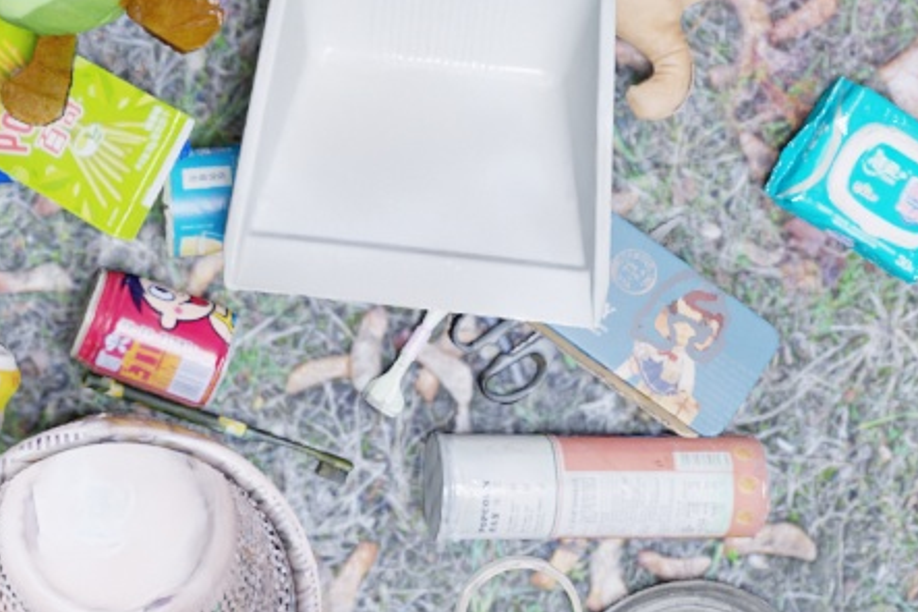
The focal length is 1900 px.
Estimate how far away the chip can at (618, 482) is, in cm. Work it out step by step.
Edges: (422, 488), (768, 488)
Physical size across the view ≈ 22.5 cm
Size in pixels = 768 - 422 = 346 px
Distance from the camera = focal length · physical size / size in pixels = 1900 · 22.5 / 346 = 123.6 cm
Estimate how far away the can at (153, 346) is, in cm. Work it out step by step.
Edges: (83, 315), (228, 362)
Physical size across the view ≈ 9.5 cm
Size in pixels = √((228 - 83)² + (362 - 315)²) = 152 px
Distance from the camera = focal length · physical size / size in pixels = 1900 · 9.5 / 152 = 118.8 cm
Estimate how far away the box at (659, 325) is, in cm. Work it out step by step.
Edges: (610, 229), (778, 349)
Physical size across the view ≈ 13.2 cm
Size in pixels = √((778 - 610)² + (349 - 229)²) = 206 px
Distance from the camera = focal length · physical size / size in pixels = 1900 · 13.2 / 206 = 121.7 cm
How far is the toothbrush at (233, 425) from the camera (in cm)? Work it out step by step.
Edges: (82, 376), (350, 471)
Physical size across the view ≈ 18.4 cm
Size in pixels = √((350 - 82)² + (471 - 376)²) = 284 px
Distance from the camera = focal length · physical size / size in pixels = 1900 · 18.4 / 284 = 123.1 cm
